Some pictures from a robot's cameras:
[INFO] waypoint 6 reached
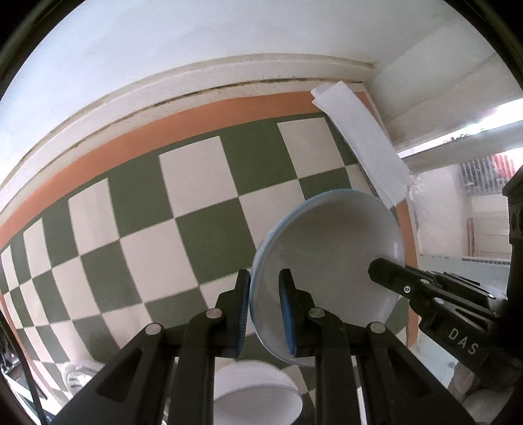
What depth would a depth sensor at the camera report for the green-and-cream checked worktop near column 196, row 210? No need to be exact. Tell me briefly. Close to 23 centimeters.
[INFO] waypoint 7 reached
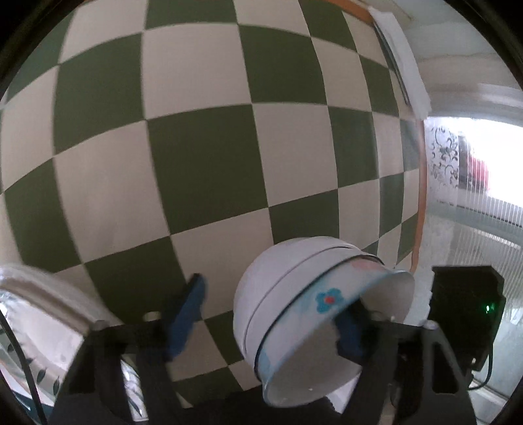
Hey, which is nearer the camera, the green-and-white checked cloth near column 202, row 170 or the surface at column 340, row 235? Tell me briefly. The green-and-white checked cloth near column 202, row 170, it seems.
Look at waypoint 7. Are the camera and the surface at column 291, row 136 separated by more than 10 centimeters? Yes.
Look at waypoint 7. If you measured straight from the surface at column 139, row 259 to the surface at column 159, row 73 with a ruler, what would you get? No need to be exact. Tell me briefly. I get 14 centimeters.
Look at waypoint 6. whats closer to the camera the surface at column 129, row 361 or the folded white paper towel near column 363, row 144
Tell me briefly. The closer one is the surface at column 129, row 361.
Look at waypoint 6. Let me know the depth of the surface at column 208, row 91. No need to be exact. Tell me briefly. Somewhere near 22 centimeters.
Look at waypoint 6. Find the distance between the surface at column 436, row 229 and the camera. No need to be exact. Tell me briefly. About 35 centimeters from the camera.
